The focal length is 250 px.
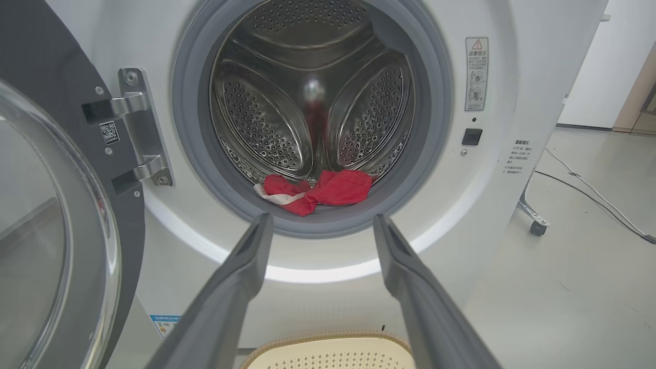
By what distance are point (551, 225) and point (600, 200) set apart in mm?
511

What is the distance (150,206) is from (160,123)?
10.5 centimetres

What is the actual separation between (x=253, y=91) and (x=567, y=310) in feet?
3.057

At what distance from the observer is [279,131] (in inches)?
23.21

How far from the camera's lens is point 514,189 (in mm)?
322

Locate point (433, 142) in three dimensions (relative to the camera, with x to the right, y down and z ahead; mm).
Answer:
(127, -43, 301)

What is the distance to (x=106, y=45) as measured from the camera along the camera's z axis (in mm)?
230

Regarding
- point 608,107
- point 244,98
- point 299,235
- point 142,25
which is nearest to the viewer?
point 142,25

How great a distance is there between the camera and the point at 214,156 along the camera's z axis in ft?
1.022

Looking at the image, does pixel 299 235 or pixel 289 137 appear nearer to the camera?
pixel 299 235

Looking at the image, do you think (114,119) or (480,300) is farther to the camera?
(480,300)

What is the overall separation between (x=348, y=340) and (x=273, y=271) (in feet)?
0.508

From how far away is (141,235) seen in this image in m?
0.273

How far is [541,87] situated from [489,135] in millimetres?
69

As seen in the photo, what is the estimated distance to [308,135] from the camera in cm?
58.9

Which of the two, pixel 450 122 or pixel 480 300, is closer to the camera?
pixel 450 122

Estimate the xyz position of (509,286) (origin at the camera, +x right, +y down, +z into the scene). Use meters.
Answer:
(0.495, 0.294, 0.669)

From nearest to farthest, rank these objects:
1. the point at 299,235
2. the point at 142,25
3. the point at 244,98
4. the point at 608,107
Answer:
the point at 142,25
the point at 299,235
the point at 244,98
the point at 608,107

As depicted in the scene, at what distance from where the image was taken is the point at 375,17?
0.864ft

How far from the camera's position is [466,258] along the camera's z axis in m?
0.375

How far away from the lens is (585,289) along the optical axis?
669mm

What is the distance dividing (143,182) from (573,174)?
6.666 ft

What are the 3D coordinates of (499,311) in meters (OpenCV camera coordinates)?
(0.417, 0.323, 0.595)
